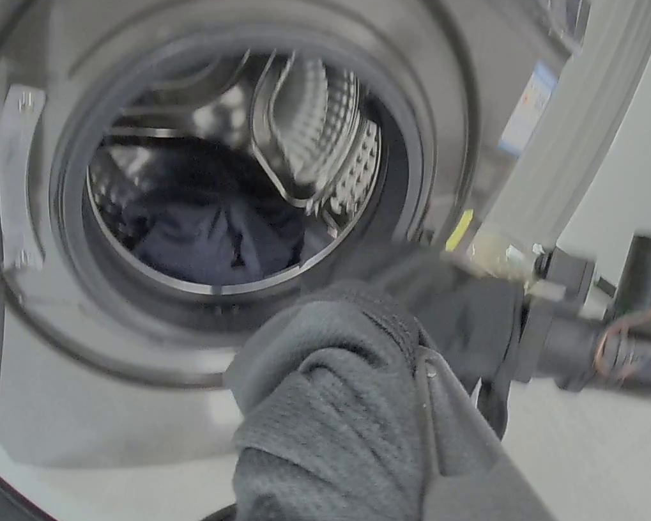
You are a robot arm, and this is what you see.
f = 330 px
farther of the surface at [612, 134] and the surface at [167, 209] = the surface at [612, 134]
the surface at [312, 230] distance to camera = 55 centimetres
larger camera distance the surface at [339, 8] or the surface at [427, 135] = the surface at [427, 135]
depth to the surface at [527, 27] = 23 centimetres
